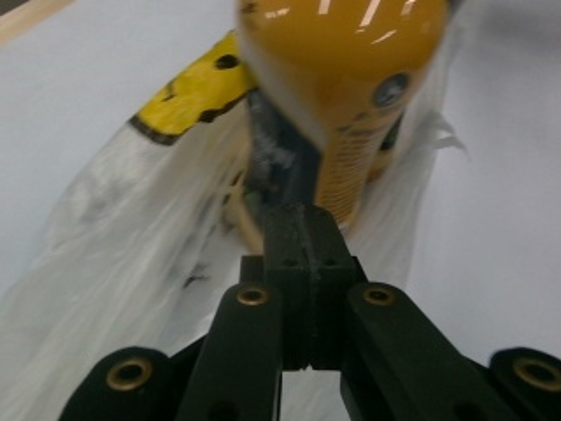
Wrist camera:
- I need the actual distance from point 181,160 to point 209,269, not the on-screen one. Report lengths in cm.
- 6.6 centimeters
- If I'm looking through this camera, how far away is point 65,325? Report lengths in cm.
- 17.2 centimeters
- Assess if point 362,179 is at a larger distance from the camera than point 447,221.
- no
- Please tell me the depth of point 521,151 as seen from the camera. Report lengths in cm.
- 26.8 centimeters
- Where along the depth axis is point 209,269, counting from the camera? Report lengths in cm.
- 19.6 centimeters
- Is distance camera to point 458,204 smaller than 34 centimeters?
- yes
